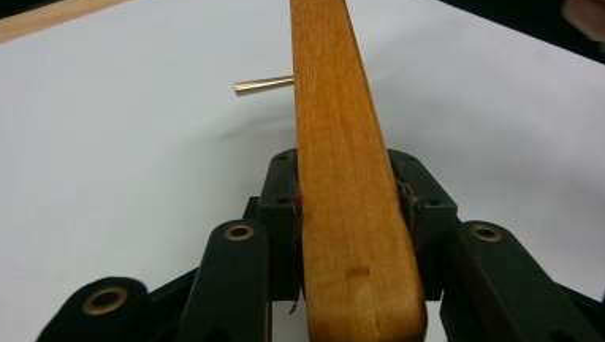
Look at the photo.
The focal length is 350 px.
I need to know: is the spot at pixel <493, 51> over 500 mm from the camera?
A) Yes
B) No
Answer:
B
Measure the straight-line distance from the spot at pixel <140, 176> to the spot at pixel <59, 70>.
A) 147 mm
B) 275 mm
C) 512 mm
D) 79 mm
Answer:
A
Could you check which is nearer to the camera, the spot at pixel <550, 73> or the spot at pixel <141, 263>?
A) the spot at pixel <141, 263>
B) the spot at pixel <550, 73>
Answer:
A
Can you tell me which is farther away, the spot at pixel <203, 97> or the spot at pixel <140, 176>?
A) the spot at pixel <140, 176>
B) the spot at pixel <203, 97>
Answer:
B
How far away from the viewer does the spot at pixel <79, 105> sit?
A) 178 mm
B) 265 mm
Answer:
B
